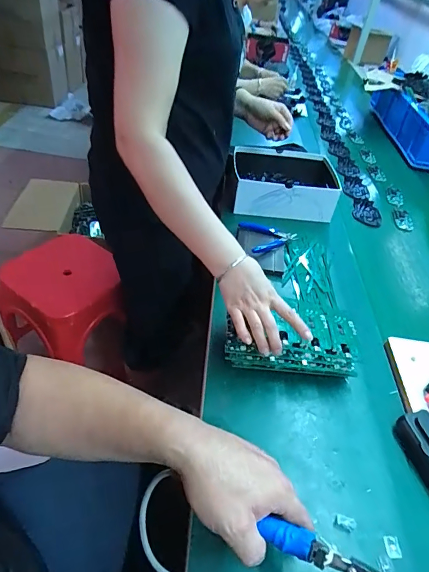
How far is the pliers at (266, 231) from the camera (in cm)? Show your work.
Edge pixels: (238, 224), (294, 238)
Real size across the view: about 12.5 cm
Apparent size = sqrt((294 - 238)^2 + (238 - 224)^2) = 58 px
Focal length: about 390 px
Depth = focal length * real size / apparent size = 390 * 12.5 / 58 = 84.1 cm
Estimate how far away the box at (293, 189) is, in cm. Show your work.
Edge pixels: (236, 180), (341, 190)
Real size across the view: about 27.5 cm
Apparent size = sqrt((341 - 236)^2 + (190 - 180)^2) = 105 px
Depth = focal length * real size / apparent size = 390 * 27.5 / 105 = 102.1 cm
